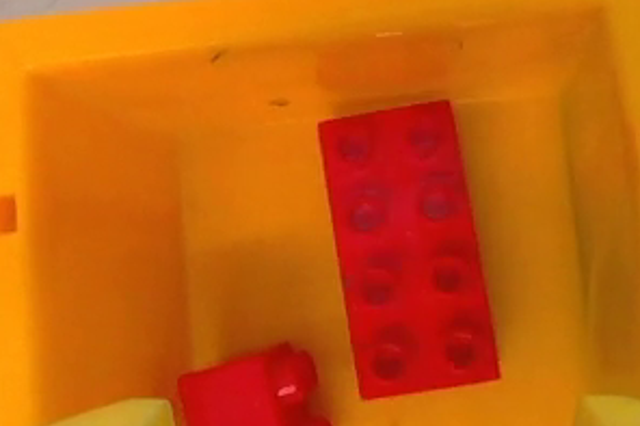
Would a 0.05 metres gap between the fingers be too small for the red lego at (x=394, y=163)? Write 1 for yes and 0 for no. 0
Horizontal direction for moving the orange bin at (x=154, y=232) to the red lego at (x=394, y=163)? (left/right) right
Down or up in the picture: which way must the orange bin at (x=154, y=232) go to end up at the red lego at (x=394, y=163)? up
